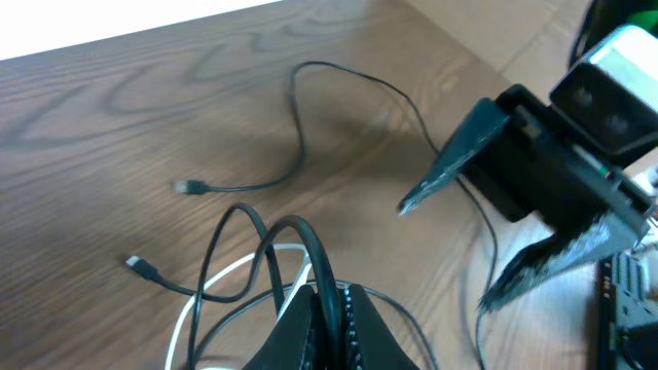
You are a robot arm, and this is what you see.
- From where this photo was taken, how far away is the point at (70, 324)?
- That's 9.8 inches.
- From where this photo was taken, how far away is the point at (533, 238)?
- That's 20.5 inches.
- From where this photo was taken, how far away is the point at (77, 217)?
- That's 11.5 inches.
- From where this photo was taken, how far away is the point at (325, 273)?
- That's 3.4 inches.
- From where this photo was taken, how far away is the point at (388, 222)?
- That's 16.8 inches.
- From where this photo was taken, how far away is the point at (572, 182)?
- That's 7.3 inches.
